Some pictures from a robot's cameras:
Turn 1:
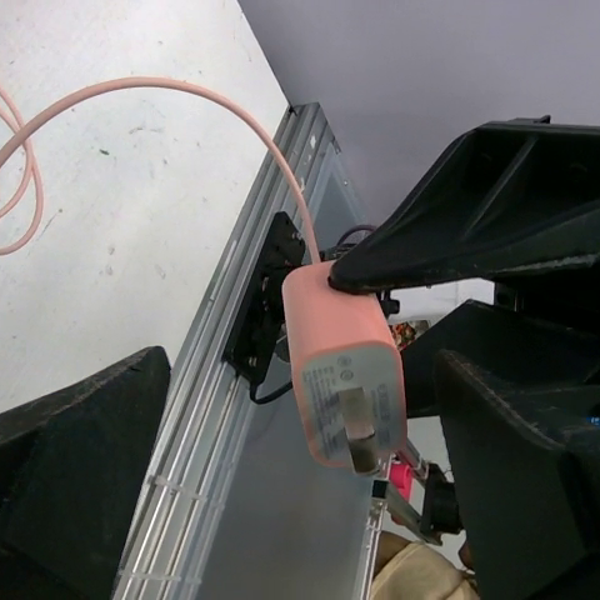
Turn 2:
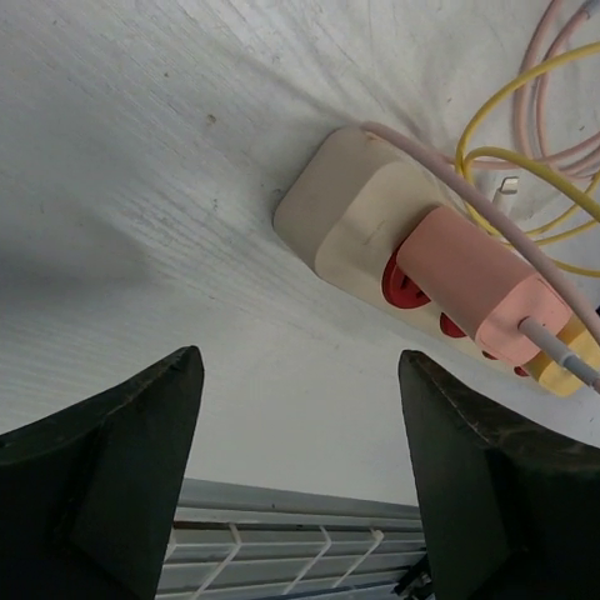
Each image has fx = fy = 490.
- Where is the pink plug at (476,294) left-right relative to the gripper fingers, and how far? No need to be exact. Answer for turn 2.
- 51 millimetres to the right to line up with the pink plug at (476,294).
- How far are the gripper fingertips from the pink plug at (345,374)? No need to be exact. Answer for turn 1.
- About 31 millimetres straight-line.
